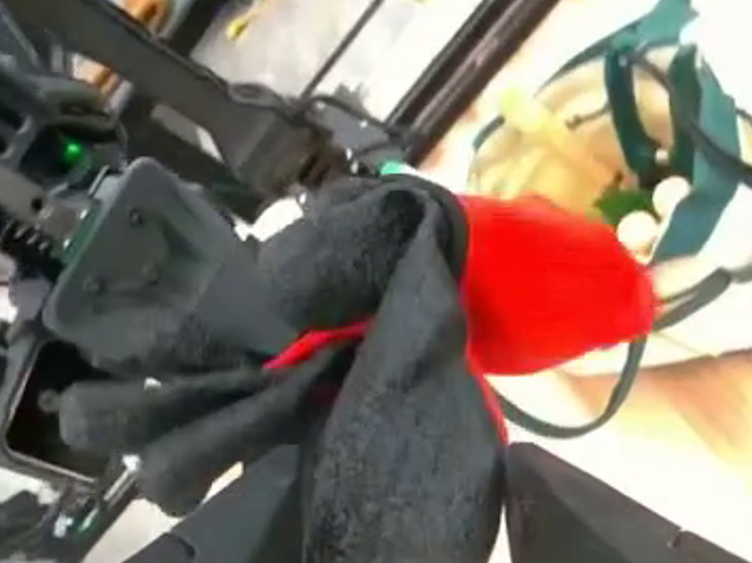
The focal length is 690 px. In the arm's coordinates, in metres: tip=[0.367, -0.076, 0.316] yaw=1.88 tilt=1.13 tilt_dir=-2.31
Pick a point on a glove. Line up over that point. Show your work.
Glove: at (388, 525)
Spot straight below the gripper: (407, 471)
Gap right in the picture ≈ 0.001 m
Gap up in the picture ≈ -0.010 m
Picture right, in the arm's axes = (cos(yaw), sin(yaw)) = (cos(1.88), sin(1.88)) = (-0.304, 0.953)
Picture up, in the arm's axes = (-sin(yaw), cos(yaw)) = (-0.953, -0.304)
Move = gap right × picture right + gap up × picture up = 0.001 × (-0.304, 0.953) + (-0.010) × (-0.953, -0.304) = (0.009, 0.004) m
Target = tip + move = (0.367, -0.076) + (0.009, 0.004) = (0.376, -0.072) m
Length of the move = √(0.009² + 0.004²) = 0.010 m
Already lined up (within 0.02 m)? 0.010 < 0.02, so yes
